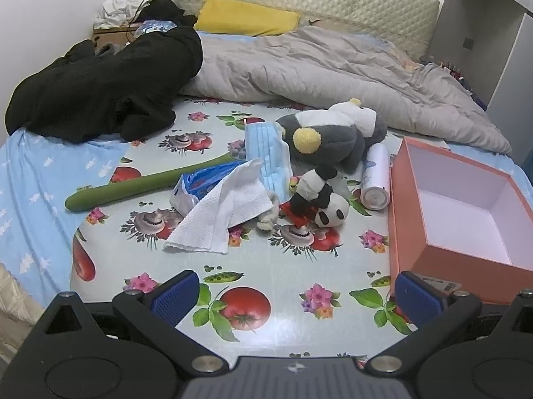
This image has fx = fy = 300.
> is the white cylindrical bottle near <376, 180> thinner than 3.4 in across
Yes.
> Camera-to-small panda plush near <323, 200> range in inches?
About 21.0 in.
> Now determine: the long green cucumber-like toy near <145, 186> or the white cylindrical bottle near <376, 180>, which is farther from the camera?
The white cylindrical bottle.
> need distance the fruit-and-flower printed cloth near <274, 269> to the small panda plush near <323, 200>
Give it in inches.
About 6.0 in.
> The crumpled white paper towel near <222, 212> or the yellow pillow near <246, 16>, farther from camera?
The yellow pillow.
